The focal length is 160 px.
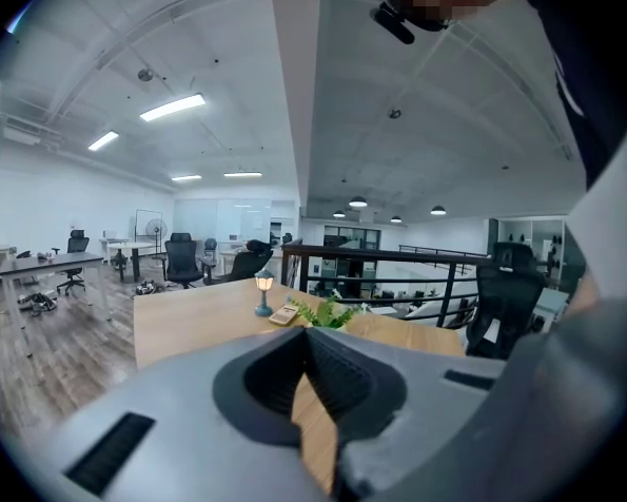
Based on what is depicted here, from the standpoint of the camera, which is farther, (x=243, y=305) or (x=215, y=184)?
(x=215, y=184)

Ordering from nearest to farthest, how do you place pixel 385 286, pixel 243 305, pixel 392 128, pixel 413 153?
pixel 243 305
pixel 392 128
pixel 413 153
pixel 385 286

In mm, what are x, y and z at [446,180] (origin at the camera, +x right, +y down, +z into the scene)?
(4793, -2478, 4493)

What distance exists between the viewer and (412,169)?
4.23 metres

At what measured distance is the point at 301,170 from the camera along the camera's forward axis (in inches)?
93.52

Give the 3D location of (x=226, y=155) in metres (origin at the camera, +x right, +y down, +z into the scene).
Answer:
(-2.720, -2.996, 4.098)

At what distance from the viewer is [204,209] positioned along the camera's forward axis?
4.56 meters

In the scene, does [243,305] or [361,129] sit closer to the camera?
[243,305]

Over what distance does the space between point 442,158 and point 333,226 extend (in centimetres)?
508.0

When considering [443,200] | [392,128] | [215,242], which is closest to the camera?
[392,128]

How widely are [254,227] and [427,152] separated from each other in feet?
18.27

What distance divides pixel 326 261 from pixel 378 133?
6.36 meters

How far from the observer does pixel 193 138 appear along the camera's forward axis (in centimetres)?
293.6

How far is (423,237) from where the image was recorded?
658.2 centimetres

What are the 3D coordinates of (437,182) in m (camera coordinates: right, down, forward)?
(4.631, -2.484, 4.781)

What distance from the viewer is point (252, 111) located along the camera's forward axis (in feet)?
7.91

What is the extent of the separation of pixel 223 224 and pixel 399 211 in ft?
23.88

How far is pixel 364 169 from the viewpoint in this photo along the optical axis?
4.66 m

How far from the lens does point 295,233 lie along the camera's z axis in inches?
219.63

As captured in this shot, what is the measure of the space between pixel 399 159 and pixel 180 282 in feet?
18.61

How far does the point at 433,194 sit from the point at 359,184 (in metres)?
3.31

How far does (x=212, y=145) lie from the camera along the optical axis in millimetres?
3416
